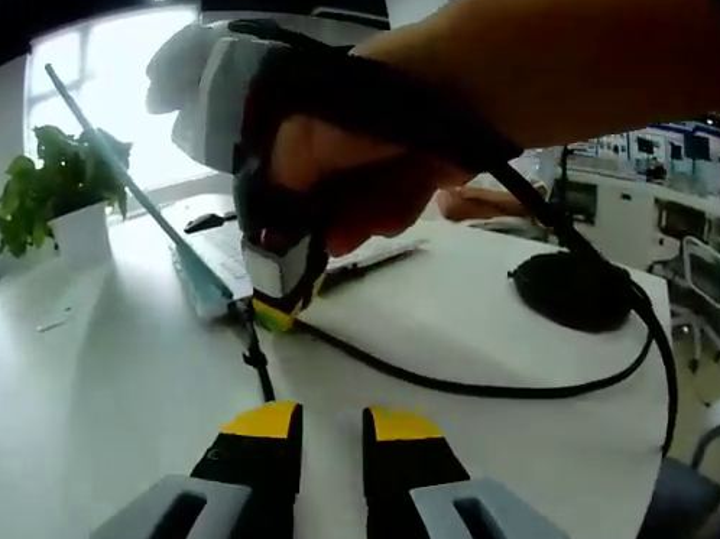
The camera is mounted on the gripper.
Let me know the depth of the point at (253, 425). 8.2 cm
Please tell me the depth of the point at (360, 279) as seen from the camera. 30.6 cm
Distance between the point at (221, 205) and the point at (360, 279) please 94.9 cm
Can you tell how far the point at (528, 299) is from the camera? 23.5 cm
Tell me how far into the scene the point at (221, 205) sits, measured from the camera. 105.9 cm
what is distance of the point at (396, 343) to the camera 20.1 cm
At what distance from the camera does the point at (456, 467) appear? 6.8 cm
